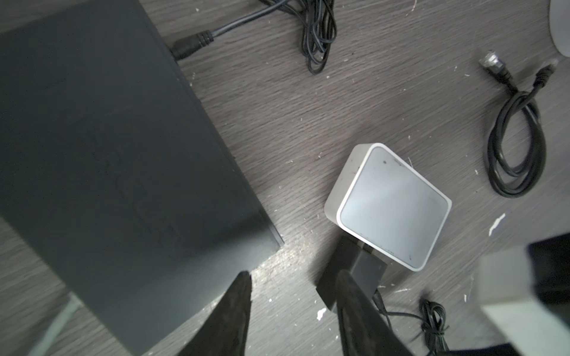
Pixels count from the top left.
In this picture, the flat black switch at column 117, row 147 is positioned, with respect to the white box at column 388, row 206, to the left.
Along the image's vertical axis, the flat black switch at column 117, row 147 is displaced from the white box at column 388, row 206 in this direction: up.
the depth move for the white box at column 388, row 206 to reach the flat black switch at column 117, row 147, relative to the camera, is closer
